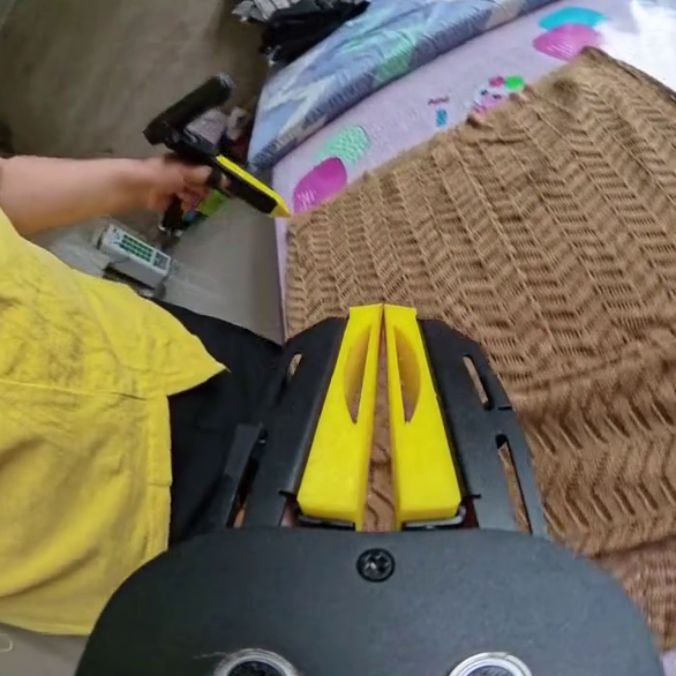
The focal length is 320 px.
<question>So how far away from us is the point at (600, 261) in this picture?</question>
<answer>Looks like 216 mm.</answer>
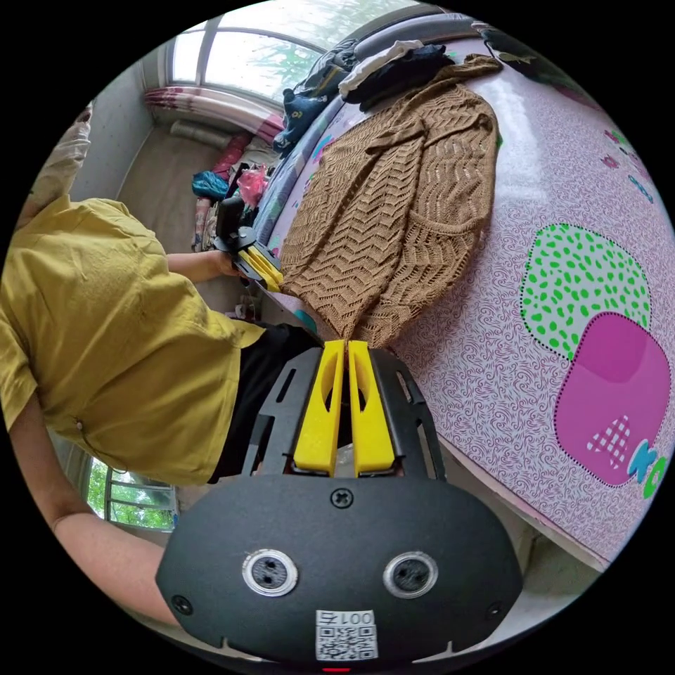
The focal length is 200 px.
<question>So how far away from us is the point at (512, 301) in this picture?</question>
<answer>Looks like 150 mm.</answer>
